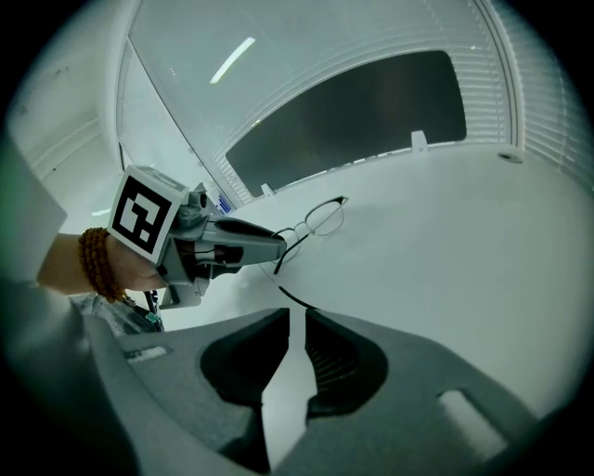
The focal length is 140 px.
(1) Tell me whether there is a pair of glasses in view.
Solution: Yes, a pair of glasses is in view.
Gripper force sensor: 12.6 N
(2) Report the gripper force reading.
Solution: 12.6 N
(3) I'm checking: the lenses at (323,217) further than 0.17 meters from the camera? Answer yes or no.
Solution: Yes
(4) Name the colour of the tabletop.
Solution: White
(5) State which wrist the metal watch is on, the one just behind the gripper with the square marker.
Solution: It's a beaded bracelet, not a metal watch.
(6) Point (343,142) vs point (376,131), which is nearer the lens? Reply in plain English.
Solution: Between point (376,131) and point (343,142), the nearer to the camera turns out to be point (376,131).
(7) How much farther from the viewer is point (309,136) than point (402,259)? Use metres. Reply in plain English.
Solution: How much farther point (309,136) is than point (402,259) from the camera: 0.234 meters.
